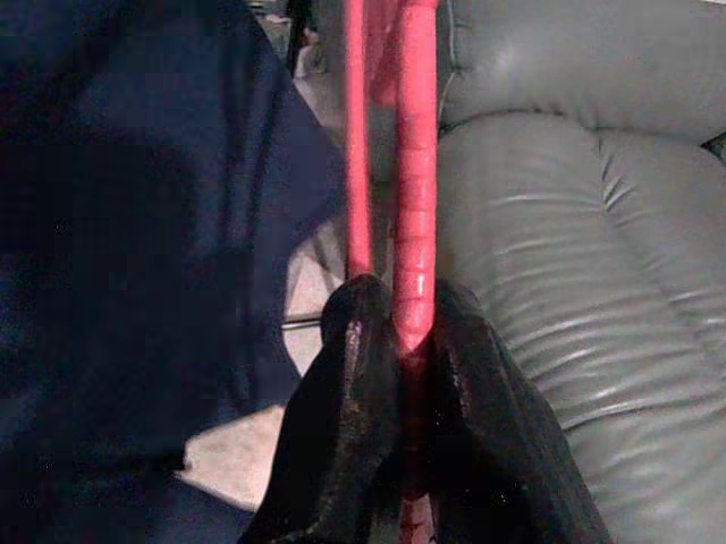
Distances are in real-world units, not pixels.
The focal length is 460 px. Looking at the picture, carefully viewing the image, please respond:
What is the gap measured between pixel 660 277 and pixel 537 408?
1.941 feet

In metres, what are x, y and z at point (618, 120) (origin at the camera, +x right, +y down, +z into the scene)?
(0.382, -0.218, 0.678)

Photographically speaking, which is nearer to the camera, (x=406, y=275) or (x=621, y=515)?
(x=406, y=275)

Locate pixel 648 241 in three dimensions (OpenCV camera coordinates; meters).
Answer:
(0.365, -0.033, 0.581)

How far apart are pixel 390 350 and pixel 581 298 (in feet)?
1.538

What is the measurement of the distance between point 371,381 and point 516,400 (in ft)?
0.067

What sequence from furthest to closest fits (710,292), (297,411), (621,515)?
1. (710,292)
2. (621,515)
3. (297,411)

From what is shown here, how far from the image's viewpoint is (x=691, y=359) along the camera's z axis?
464 mm

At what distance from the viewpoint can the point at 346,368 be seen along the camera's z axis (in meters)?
0.065

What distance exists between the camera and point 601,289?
1.617ft

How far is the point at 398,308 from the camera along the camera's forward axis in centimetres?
7.6

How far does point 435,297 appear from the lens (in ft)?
0.275

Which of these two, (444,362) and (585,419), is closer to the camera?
(444,362)

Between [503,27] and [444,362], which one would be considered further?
[503,27]

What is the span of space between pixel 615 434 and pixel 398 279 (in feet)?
1.408

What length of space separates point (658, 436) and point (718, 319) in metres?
0.211

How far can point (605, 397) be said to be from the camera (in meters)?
0.429

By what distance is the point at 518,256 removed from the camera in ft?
1.683

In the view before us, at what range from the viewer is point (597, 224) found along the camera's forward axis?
0.553 m

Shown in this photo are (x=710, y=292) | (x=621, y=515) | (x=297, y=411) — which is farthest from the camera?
(x=710, y=292)

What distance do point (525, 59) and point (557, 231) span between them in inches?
9.05

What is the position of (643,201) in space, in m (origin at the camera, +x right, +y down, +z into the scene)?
(0.383, -0.090, 0.619)

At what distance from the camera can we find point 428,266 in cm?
7.7
